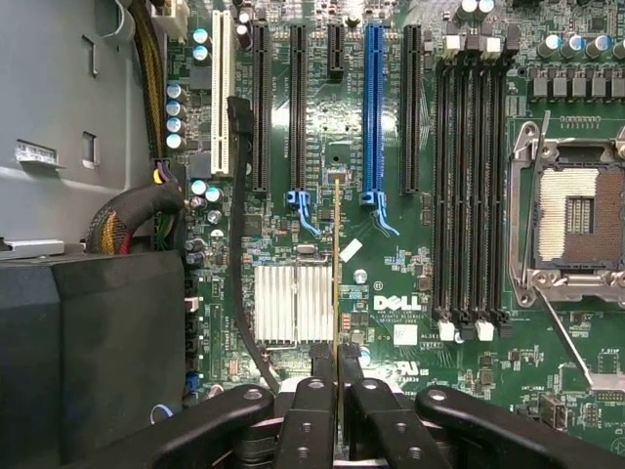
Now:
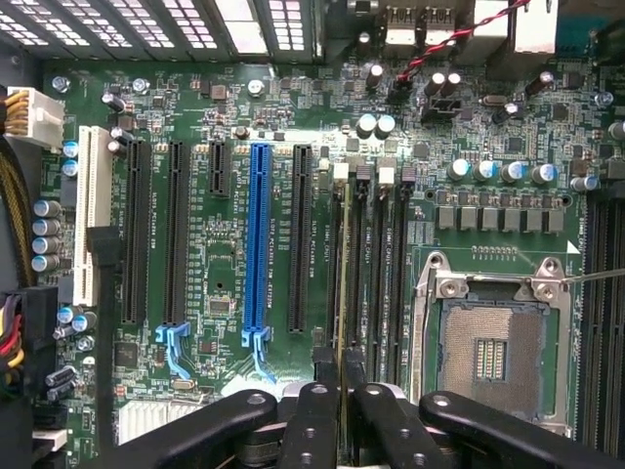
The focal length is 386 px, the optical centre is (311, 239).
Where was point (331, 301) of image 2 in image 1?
[438, 168]
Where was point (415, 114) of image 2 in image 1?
[507, 0]
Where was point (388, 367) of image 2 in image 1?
[491, 224]
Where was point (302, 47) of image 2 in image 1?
out of view
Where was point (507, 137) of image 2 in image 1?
[590, 17]
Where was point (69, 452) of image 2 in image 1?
[201, 318]
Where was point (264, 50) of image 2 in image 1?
out of view
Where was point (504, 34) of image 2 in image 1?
out of view
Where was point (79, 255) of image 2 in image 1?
[216, 127]
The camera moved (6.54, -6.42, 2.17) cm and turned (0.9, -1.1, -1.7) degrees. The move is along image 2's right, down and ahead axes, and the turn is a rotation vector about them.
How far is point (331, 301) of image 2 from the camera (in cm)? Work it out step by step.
In image 1: (438, 168)
Lens distortion: small
With the camera's turn undone = (438, 168) rotated by (-0.9, 1.1, 1.7) degrees = (448, 178)
Shift in y = 178 - 301 = -123 px
Pixels from centre = 178 - 239 = -61 px
Depth = (focal length * move down - pixels from centre * move ahead) / shift = (386 * (-6.42) - (-61) * 2.17) / (-123) = (-2478.12 - (-132.37)) / (-123) = -2345.75 / (-123) = 19.1 cm
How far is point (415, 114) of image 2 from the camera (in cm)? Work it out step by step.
In image 1: (507, 0)
Lens distortion: small
With the camera's turn undone = (507, 0) rotated by (-0.9, 1.1, 1.7) degrees = (521, 12)
Shift in x = 521 - 415 = 106 px
Pixels from centre = 521 - 311 = 210 px
Depth = (focal length * move right - pixels from centre * move ahead) / shift = (386 * 6.54 - 210 * 2.17) / 106 = (2524.44 - 455.7) / 106 = 2068.74 / 106 = 19.5 cm
